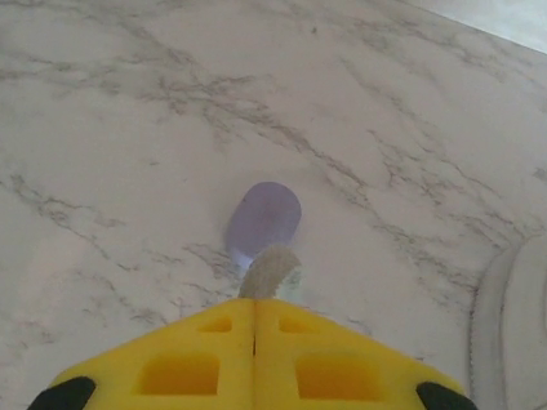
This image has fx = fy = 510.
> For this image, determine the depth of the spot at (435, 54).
Depth: 487 mm.
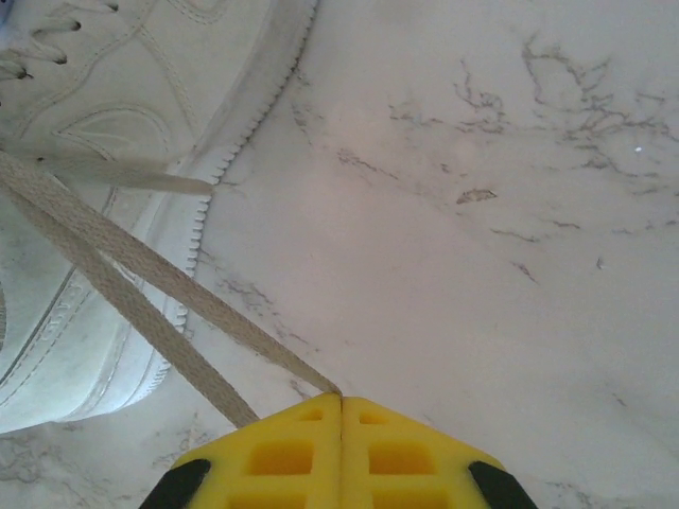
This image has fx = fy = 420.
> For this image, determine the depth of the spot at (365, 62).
Depth: 185 mm.
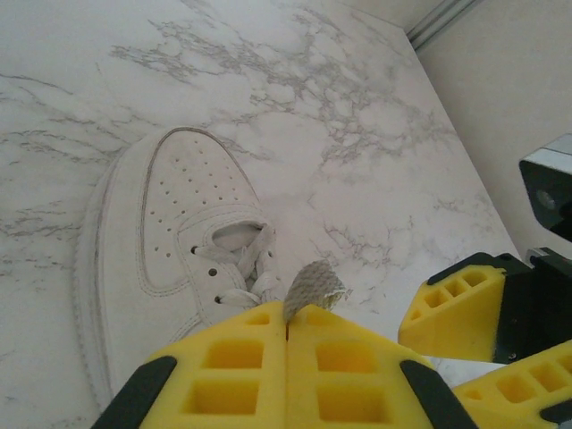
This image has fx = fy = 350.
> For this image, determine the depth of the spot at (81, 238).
Depth: 181 mm.
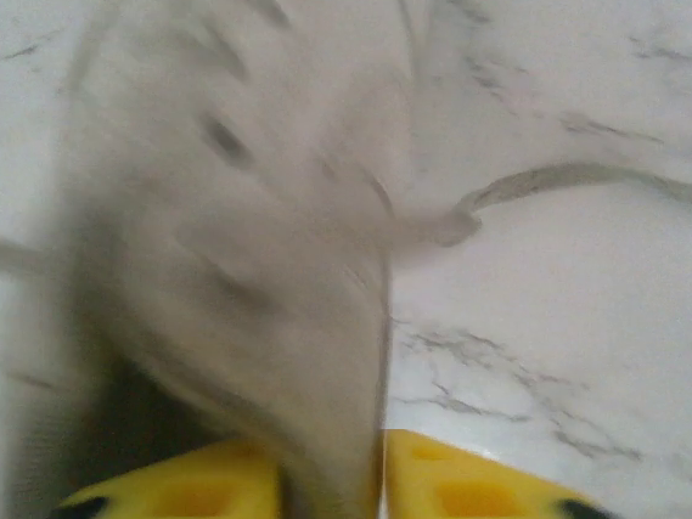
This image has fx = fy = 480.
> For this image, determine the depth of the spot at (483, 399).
Depth: 164 mm.
